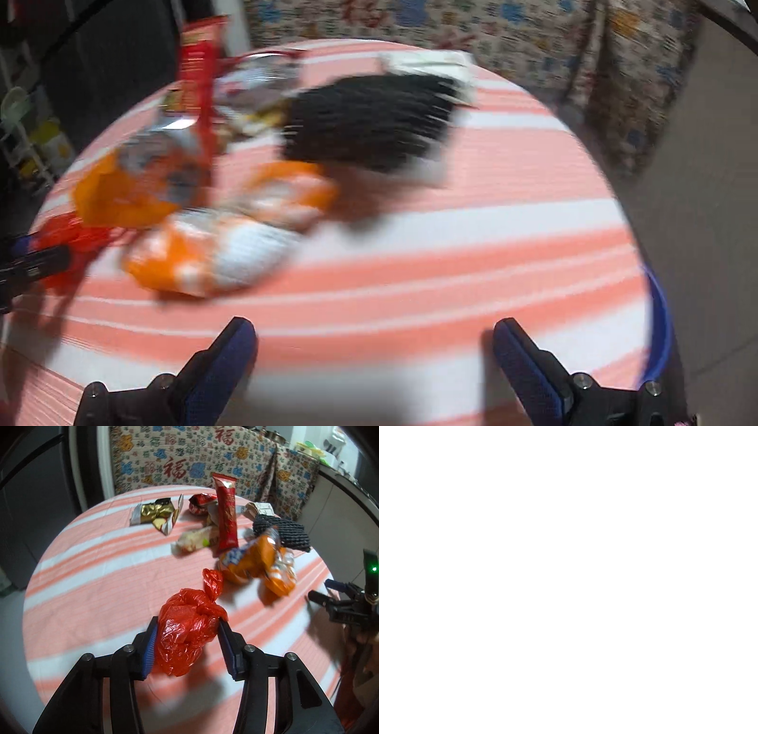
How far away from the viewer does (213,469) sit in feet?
1.930

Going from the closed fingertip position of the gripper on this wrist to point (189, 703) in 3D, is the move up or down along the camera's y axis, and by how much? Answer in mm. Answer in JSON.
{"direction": "down", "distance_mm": 71}

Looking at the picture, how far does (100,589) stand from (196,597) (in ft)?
0.392

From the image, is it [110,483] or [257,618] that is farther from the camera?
[110,483]

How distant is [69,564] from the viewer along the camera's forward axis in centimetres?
17.2

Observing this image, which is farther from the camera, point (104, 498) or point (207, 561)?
point (104, 498)

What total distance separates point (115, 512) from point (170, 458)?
476 mm

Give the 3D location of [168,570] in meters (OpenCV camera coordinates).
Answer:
(-0.024, -0.016, 0.183)

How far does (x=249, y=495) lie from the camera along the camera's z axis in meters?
0.787

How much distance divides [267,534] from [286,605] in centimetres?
10.2

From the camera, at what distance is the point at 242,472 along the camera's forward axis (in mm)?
628

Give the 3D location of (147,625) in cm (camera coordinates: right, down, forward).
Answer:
(-4.0, 4.3, 13.9)

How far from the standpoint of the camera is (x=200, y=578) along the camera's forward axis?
7.08 inches

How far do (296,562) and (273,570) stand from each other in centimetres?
15.6

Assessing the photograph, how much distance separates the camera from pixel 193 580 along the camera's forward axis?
0.581 ft

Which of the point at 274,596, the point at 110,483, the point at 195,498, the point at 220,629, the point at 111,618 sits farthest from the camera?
the point at 110,483

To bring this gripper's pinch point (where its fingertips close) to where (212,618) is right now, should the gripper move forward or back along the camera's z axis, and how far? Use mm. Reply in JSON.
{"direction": "back", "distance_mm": 20}

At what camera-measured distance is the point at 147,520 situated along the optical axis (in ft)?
0.760

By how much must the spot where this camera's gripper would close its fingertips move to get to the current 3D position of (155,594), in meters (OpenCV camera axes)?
(-0.036, -0.022, 0.030)

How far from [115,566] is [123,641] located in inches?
3.99

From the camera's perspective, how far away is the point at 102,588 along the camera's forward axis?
0.157 m

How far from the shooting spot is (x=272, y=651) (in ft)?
0.425

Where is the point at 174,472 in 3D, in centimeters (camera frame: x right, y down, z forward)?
(-6.2, -52.8, 55.3)

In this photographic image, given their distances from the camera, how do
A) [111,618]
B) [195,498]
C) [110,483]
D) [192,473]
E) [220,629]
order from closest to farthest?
1. [220,629]
2. [111,618]
3. [195,498]
4. [110,483]
5. [192,473]

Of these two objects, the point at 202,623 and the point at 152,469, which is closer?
the point at 202,623

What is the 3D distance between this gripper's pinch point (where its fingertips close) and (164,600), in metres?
0.039

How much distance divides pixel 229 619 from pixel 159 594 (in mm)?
82
